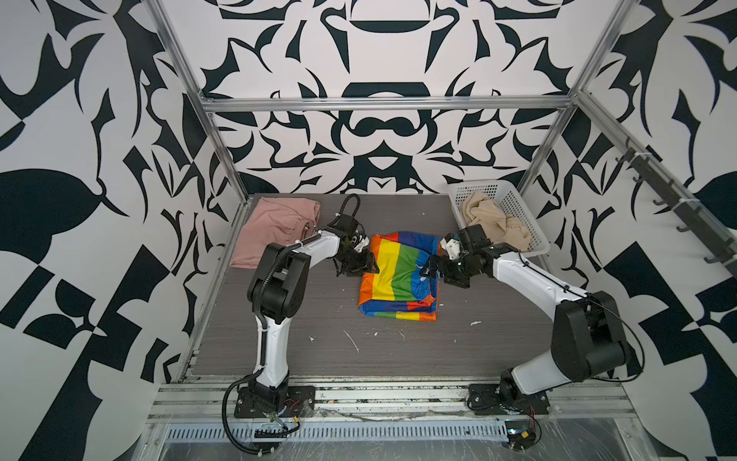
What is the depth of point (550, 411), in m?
0.734
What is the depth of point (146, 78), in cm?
74.9
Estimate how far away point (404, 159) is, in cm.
116.0
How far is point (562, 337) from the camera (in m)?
0.465
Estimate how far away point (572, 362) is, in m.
0.455
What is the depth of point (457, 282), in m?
0.812
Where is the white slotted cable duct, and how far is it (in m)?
(438, 431), 0.718 m
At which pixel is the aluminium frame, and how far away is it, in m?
(437, 402), 0.765 m
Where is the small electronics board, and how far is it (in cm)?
(520, 436), 71.7 cm
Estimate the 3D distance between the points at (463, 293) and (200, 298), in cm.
86.7
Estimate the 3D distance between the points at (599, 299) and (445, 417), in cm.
48.5
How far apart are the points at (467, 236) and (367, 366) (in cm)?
45.2
